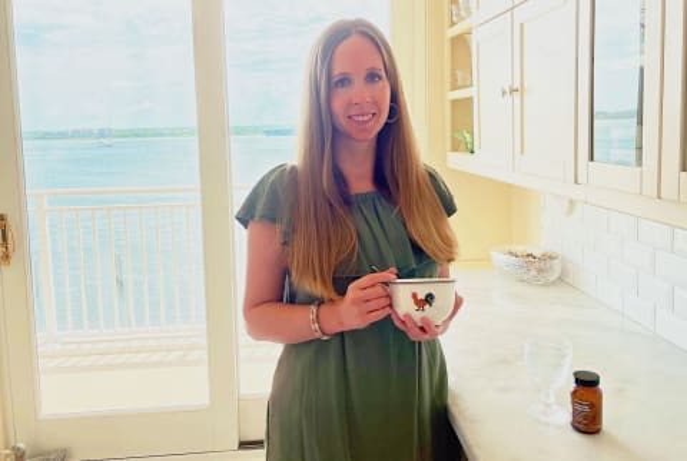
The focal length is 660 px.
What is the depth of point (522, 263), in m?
2.314
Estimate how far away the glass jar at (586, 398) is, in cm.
116.0
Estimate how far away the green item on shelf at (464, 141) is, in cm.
261.5
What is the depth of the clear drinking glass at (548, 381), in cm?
125.5
